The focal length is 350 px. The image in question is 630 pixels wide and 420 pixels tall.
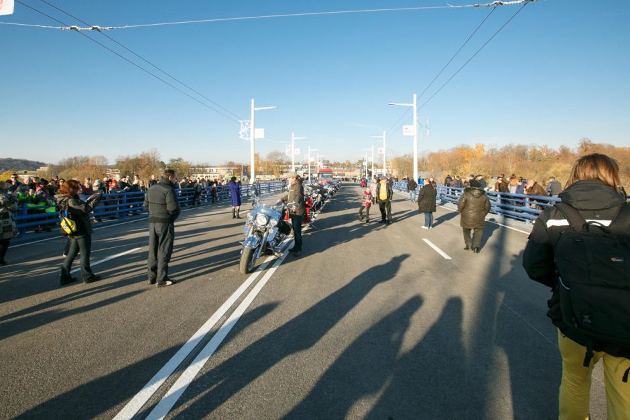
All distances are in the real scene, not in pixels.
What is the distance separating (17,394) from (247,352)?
1.90 m

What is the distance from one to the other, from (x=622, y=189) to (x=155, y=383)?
443 cm

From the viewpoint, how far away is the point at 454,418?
2602 millimetres

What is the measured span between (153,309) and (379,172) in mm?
72906

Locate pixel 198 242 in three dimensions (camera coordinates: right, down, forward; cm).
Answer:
(-330, 93, 996)

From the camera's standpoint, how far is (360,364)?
3352 millimetres

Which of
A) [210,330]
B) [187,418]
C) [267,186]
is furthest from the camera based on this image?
[267,186]

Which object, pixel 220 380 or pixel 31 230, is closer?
pixel 220 380

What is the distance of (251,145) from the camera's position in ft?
90.6

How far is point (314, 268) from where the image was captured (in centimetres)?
708

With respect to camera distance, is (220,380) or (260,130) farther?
(260,130)

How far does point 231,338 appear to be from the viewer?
3.89 m

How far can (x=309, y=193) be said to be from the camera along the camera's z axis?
1513 centimetres

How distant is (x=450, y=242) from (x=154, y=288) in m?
7.89

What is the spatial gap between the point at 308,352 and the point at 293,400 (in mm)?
790

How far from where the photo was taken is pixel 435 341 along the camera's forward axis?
384cm

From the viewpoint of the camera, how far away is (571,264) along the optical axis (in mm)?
1872

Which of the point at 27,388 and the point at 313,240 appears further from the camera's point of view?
the point at 313,240

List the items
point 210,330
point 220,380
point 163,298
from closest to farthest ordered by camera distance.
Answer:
point 220,380
point 210,330
point 163,298

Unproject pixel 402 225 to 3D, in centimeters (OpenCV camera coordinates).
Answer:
(344, 61, 1388)

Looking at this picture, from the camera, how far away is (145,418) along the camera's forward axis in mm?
2600

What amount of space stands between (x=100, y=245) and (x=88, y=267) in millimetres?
4062

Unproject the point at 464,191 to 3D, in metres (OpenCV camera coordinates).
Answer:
(3.76, -0.45, 8.87)
